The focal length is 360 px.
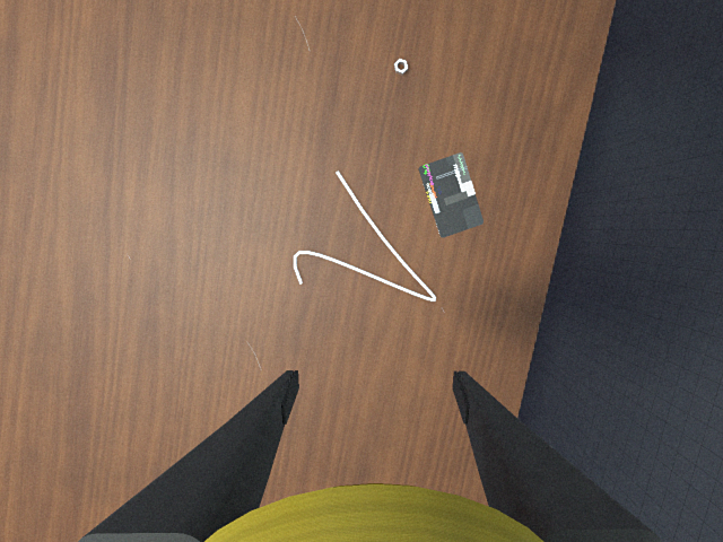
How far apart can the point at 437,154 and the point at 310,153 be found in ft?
0.47

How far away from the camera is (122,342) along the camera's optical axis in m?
0.44

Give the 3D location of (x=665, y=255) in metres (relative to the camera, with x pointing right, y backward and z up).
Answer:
(0.530, -0.590, 0.026)

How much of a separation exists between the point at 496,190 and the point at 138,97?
1.328 feet

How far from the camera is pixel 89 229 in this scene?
42.4cm

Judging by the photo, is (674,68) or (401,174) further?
(674,68)

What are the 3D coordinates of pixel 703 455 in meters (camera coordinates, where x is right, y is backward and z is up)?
(0.481, -0.473, -0.259)

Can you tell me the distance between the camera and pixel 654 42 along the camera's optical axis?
27.75 inches

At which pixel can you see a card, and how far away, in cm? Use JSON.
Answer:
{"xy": [451, 194], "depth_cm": 41.2}

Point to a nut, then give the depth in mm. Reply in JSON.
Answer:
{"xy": [400, 62], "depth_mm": 393}

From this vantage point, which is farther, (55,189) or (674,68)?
(674,68)

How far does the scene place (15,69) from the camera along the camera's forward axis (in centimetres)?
40.5

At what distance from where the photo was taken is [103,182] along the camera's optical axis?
0.42 metres

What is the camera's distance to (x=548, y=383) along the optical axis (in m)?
0.88

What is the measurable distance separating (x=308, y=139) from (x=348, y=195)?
0.246 ft

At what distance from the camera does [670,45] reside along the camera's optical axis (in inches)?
25.99

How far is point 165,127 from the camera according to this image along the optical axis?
410mm

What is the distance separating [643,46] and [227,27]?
2.798ft
